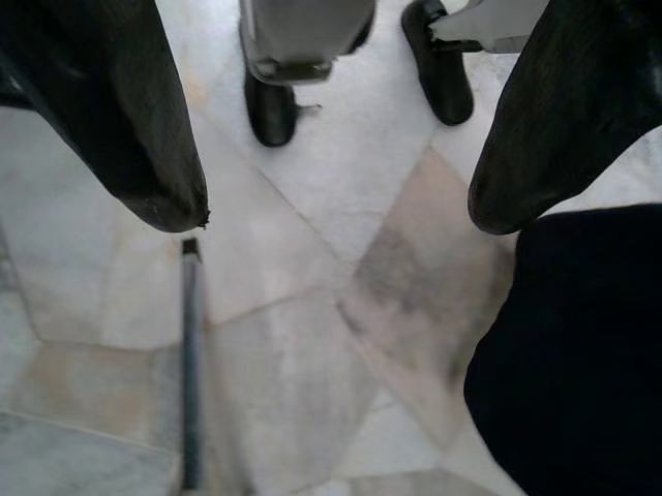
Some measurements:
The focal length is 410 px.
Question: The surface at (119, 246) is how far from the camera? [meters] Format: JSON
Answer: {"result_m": 0.575}

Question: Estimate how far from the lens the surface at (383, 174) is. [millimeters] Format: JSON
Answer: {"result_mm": 619}

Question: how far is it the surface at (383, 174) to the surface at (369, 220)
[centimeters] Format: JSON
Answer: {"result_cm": 7.3}

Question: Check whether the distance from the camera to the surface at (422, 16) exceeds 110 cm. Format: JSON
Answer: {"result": false}

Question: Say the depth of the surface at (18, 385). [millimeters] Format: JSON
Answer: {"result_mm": 573}

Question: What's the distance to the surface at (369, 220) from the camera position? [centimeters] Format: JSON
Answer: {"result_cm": 62.3}

